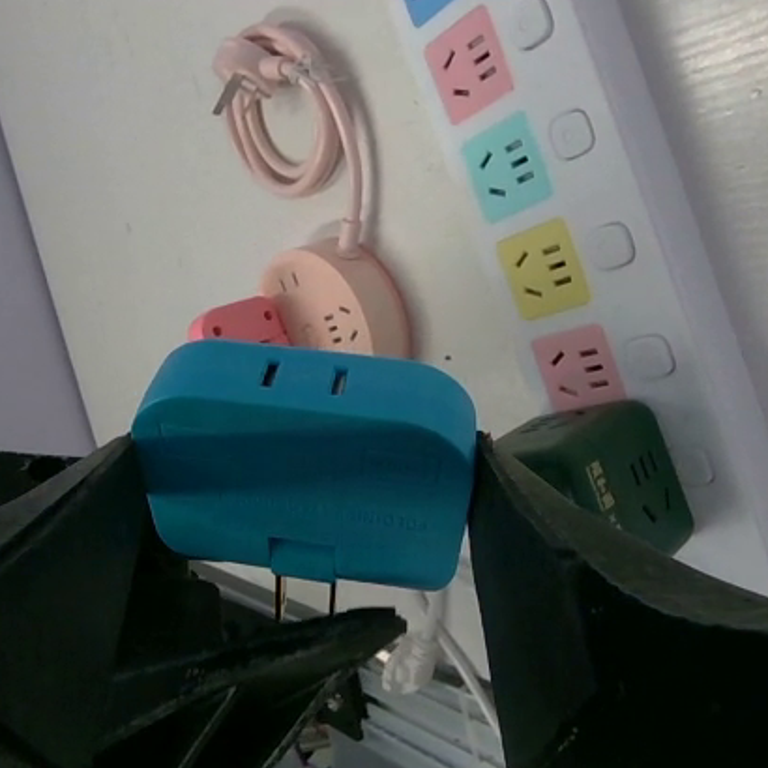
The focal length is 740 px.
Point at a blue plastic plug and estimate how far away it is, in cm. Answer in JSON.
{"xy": [306, 463], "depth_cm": 13.5}
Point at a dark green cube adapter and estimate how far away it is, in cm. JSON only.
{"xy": [602, 454], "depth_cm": 24.2}
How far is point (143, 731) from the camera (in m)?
0.179
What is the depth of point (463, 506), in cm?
13.5
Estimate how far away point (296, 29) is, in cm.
38.7
